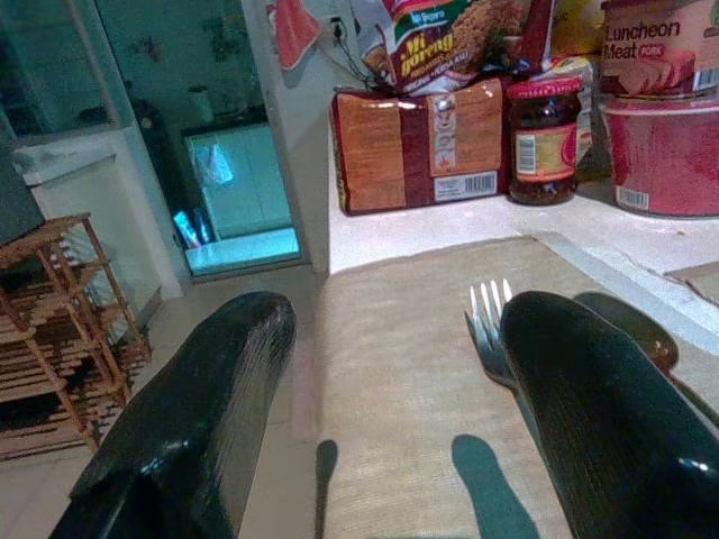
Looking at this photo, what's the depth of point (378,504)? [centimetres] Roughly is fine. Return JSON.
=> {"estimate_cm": 17}
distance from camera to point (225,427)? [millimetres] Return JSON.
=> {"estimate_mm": 64}
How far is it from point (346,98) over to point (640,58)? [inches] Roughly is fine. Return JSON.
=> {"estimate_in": 10}
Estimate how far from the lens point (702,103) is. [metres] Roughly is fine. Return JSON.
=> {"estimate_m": 0.32}
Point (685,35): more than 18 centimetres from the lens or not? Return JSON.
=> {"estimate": true}
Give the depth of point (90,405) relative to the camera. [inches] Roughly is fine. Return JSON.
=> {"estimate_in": 55}
